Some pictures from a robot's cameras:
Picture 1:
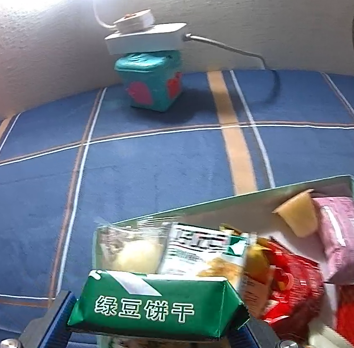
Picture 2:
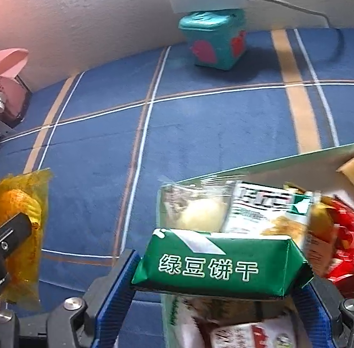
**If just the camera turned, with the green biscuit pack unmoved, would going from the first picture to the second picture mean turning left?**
Yes.

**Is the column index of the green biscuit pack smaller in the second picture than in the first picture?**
No.

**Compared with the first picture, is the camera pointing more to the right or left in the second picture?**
Left.

